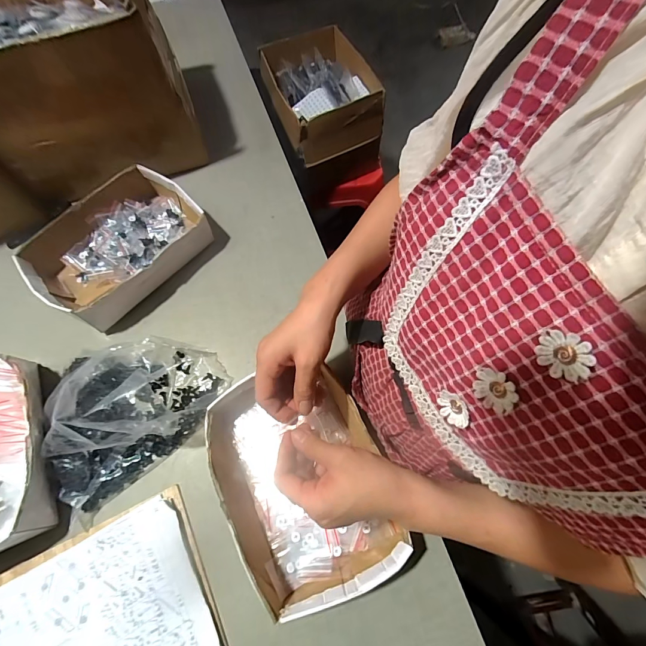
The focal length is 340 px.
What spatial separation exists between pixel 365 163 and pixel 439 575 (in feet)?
3.190

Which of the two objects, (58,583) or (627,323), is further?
(58,583)

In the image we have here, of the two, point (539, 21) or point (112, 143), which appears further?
point (112, 143)

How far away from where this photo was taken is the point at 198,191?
0.613 m

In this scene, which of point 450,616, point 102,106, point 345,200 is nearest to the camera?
point 450,616

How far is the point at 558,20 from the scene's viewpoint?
159 millimetres

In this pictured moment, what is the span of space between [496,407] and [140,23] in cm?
62.2

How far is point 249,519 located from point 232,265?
377mm

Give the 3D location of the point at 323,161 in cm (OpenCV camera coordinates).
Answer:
(0.1, -43.7, 91.5)

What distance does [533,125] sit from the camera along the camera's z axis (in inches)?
6.76

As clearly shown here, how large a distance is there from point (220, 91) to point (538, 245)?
929mm

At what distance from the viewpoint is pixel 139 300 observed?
1.732 feet

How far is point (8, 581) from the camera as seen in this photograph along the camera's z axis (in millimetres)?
395

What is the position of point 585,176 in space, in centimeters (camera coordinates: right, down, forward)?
(13.3, -7.4, 17.1)

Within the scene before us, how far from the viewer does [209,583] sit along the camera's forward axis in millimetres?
397

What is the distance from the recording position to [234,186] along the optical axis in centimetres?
63.5

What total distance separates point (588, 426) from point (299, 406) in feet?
0.809

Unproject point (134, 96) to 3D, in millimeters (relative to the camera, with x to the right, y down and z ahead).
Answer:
(-278, -336, 499)

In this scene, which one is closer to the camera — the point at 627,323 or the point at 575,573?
the point at 627,323

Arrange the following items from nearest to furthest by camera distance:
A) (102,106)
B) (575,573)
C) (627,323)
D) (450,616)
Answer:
(627,323) → (575,573) → (450,616) → (102,106)

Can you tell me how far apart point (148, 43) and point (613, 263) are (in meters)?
0.596

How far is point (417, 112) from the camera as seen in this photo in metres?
1.809

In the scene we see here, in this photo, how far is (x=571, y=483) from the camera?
0.194 metres
